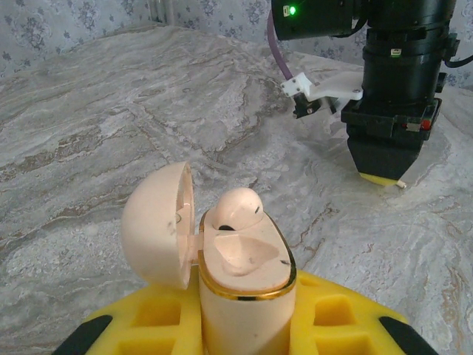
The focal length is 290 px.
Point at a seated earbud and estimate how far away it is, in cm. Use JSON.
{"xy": [239, 208], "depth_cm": 7.4}
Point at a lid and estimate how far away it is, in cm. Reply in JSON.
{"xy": [158, 218], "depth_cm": 6.0}
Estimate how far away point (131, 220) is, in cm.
6.1
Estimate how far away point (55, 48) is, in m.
0.514
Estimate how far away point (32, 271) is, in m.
0.224
